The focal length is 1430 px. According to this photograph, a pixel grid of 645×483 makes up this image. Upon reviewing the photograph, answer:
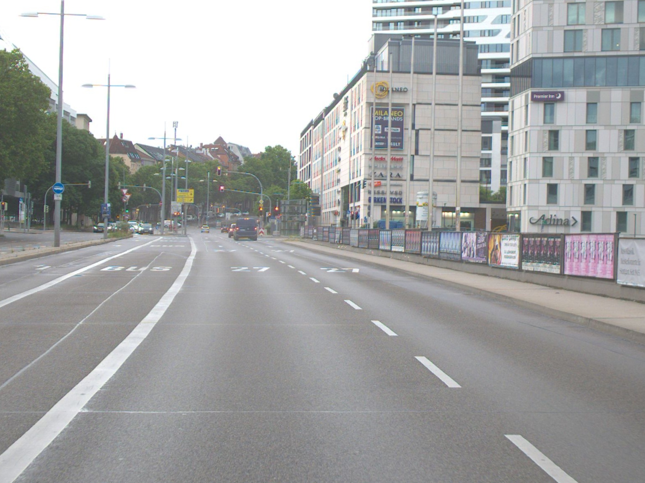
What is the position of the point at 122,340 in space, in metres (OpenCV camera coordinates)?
(-2.50, 1.23, 17.76)

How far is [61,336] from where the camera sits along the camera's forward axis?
60.9 ft

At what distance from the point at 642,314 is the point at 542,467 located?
43.7ft

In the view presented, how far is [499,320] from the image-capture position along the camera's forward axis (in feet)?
71.9

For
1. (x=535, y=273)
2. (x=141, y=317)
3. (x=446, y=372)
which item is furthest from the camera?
(x=535, y=273)

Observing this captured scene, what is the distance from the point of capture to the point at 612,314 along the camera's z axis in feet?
72.5

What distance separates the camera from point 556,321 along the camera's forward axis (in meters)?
22.1

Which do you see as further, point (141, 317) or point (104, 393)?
point (141, 317)

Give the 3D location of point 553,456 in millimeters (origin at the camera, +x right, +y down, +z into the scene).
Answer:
(1517, 1410, 9426)

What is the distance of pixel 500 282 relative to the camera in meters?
33.2

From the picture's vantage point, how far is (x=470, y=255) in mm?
43693

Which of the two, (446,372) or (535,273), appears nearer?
(446,372)

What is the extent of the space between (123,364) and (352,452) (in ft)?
19.6

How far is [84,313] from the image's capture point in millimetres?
22839

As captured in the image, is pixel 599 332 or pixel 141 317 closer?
pixel 599 332

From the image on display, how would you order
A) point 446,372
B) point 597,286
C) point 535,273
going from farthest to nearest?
point 535,273, point 597,286, point 446,372

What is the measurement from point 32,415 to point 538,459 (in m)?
4.20

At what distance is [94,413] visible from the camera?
11.2 metres

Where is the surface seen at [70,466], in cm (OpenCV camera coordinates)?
(-158, 140, 893)

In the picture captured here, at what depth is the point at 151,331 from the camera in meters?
19.3

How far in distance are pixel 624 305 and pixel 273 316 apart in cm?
625

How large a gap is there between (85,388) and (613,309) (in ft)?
40.8

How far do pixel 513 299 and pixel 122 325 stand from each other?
10655mm
